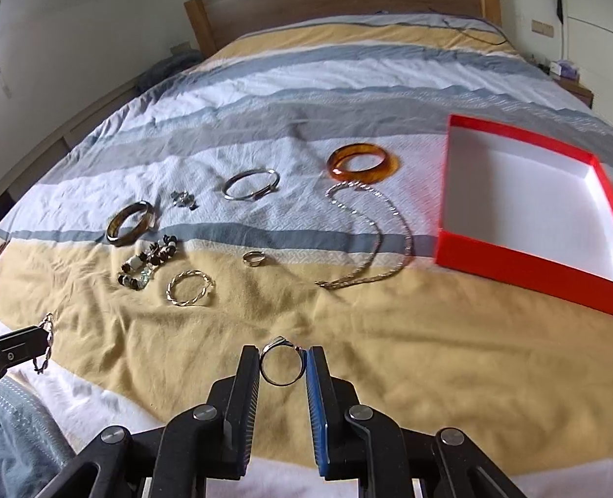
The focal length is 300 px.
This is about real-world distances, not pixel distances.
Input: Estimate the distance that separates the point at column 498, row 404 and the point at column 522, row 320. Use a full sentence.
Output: A string stretched from the point at column 498, row 404 to the point at column 522, row 320 would measure 6.7 centimetres.
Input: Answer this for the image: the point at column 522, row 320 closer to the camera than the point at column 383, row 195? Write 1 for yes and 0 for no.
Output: 1
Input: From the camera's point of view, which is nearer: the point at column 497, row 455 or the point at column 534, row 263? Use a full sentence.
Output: In this photo, of the point at column 497, row 455 and the point at column 534, row 263, the one closer to the camera is the point at column 497, row 455.
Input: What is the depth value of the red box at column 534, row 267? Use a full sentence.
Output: The distance between the lens and the red box at column 534, row 267 is 17.0 centimetres.
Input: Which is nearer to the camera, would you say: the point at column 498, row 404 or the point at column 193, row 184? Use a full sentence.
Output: Between the point at column 498, row 404 and the point at column 193, row 184, the one more in the foreground is the point at column 498, row 404.
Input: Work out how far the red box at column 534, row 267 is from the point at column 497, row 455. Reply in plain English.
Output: Straight-line distance, the red box at column 534, row 267 to the point at column 497, row 455: 12.7 centimetres.
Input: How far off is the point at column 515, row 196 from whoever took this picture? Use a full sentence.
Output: From the viewpoint of this photo, the point at column 515, row 196 is 25.4 centimetres away.
